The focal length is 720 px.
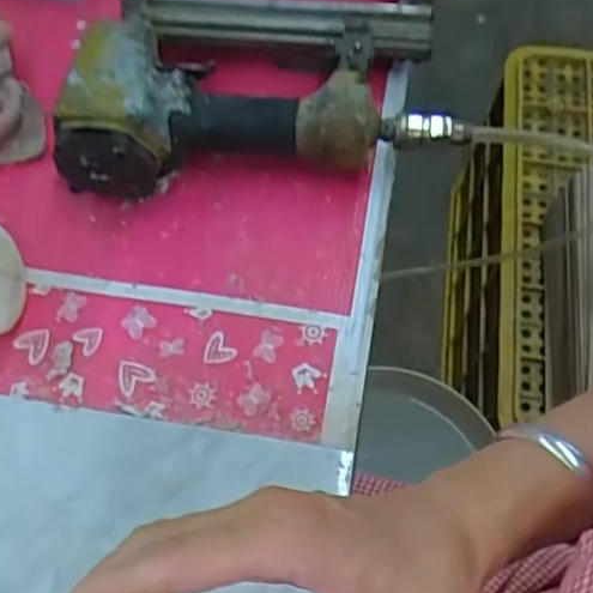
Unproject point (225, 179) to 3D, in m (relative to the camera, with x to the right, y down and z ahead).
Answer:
(-0.046, -0.075, 0.481)

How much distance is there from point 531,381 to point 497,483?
22.97 inches

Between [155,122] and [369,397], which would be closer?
[155,122]

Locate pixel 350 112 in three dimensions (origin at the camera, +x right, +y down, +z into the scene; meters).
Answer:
(0.032, -0.110, 0.452)

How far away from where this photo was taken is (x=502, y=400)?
82.8cm

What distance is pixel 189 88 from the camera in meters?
0.476

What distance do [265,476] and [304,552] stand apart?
6.36 inches

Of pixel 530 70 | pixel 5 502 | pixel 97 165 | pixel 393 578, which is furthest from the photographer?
pixel 530 70

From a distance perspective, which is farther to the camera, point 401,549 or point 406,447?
point 406,447

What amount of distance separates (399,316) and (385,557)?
0.907 metres

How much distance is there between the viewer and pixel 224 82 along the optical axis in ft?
1.724

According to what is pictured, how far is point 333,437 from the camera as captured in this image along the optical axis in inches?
16.04

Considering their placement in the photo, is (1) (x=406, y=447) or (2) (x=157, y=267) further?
(1) (x=406, y=447)

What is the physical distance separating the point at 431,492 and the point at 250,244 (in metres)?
0.230

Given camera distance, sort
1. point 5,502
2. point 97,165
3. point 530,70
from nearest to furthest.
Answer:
point 5,502
point 97,165
point 530,70

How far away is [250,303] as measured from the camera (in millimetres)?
446

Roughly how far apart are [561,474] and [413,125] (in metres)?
0.253

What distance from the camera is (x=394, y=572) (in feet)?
0.773

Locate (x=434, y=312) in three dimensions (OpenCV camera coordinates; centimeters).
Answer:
(21.6, 2.6, 114.8)

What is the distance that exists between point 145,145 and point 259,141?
71mm

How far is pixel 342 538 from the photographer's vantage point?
0.237 m

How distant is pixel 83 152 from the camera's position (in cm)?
43.7

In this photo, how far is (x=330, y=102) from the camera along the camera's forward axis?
17.76 inches
